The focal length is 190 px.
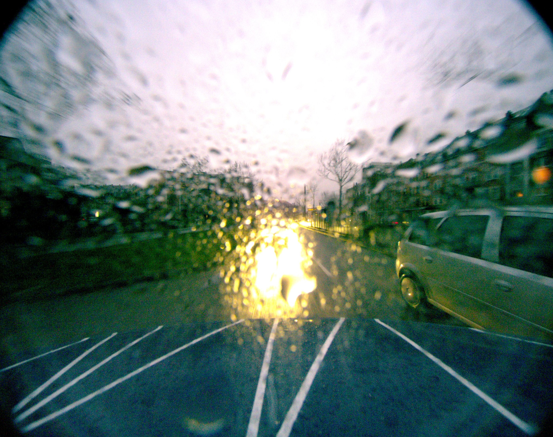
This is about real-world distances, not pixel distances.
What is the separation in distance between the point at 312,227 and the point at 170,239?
808 inches

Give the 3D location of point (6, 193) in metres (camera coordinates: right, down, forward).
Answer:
(-18.39, -1.83, 13.19)

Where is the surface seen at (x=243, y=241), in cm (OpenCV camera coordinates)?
(-226, 139, 1273)

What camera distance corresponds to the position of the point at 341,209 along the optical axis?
1770cm

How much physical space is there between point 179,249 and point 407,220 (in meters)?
28.0

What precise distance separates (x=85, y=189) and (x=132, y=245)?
558 inches

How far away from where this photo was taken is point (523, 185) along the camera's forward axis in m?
29.6

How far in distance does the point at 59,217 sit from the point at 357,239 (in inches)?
879

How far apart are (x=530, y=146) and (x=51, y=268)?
51.2 metres

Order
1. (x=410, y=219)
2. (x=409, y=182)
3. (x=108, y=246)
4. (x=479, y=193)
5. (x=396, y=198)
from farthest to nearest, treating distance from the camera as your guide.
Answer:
(x=396, y=198), (x=409, y=182), (x=479, y=193), (x=410, y=219), (x=108, y=246)

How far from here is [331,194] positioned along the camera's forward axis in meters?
55.5

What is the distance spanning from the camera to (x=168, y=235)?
15.7m

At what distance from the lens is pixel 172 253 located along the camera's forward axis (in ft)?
27.0

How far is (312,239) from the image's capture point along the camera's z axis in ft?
50.5

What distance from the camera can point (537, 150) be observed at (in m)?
28.1

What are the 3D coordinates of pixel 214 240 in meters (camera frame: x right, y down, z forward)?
(-4.31, 1.36, 13.23)

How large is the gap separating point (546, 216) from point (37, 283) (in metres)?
48.9

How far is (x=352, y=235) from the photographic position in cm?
1335

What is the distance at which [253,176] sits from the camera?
29.8 m

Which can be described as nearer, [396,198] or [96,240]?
[96,240]

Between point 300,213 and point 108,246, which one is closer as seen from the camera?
point 108,246

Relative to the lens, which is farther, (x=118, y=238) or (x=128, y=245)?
(x=118, y=238)

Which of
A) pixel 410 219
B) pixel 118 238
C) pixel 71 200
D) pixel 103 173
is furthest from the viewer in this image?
pixel 410 219
